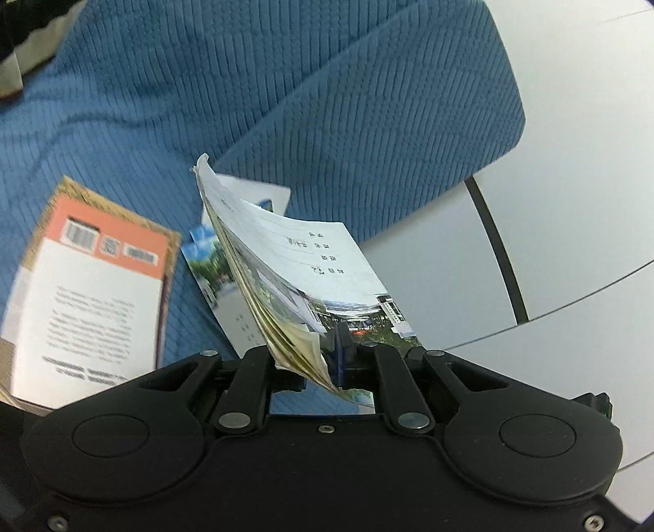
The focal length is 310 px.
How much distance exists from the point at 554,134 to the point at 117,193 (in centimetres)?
85.5

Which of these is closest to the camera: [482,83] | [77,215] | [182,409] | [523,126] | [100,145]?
[182,409]

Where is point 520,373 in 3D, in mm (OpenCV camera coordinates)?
(379, 219, 475)

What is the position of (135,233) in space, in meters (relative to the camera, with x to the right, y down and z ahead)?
(-0.234, -0.033, 0.329)

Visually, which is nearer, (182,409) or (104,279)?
(182,409)

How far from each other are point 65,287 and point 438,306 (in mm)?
654

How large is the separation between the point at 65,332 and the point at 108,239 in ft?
0.403

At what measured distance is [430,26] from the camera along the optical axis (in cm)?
31.2

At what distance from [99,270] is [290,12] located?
392 mm

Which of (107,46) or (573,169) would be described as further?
(573,169)

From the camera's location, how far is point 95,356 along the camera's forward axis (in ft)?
0.777

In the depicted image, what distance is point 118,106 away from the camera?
34.9 cm

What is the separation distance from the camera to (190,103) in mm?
392

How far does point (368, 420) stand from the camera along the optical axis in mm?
63

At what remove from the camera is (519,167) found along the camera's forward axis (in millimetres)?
582

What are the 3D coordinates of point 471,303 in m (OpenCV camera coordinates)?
(0.306, 0.092, 0.583)

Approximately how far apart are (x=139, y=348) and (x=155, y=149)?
301 millimetres

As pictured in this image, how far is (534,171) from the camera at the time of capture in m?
0.559

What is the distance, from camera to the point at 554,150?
526mm

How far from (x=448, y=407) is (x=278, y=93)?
1.427ft

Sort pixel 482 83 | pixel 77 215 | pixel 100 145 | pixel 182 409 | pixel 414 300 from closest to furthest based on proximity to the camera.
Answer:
1. pixel 182 409
2. pixel 77 215
3. pixel 100 145
4. pixel 482 83
5. pixel 414 300

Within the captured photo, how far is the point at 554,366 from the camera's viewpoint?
436 millimetres

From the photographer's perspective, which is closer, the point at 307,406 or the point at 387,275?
the point at 307,406
